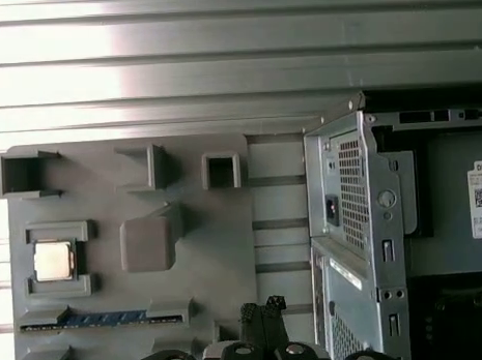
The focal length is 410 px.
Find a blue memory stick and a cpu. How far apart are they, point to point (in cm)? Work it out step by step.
Blue memory stick: at (104, 319), depth ≈ 35.4 cm
Cpu: at (54, 261), depth ≈ 35.4 cm
Gap across the image ≈ 6.6 cm
Depth gap = 35.4 - 35.4 = 0.0 cm
Straight-line distance = √(gap across the image² + depth gap²) = √(6.6² + 0.0²) = 6.6 cm
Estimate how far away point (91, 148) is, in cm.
37.2
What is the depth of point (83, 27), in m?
0.38
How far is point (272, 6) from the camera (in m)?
0.39
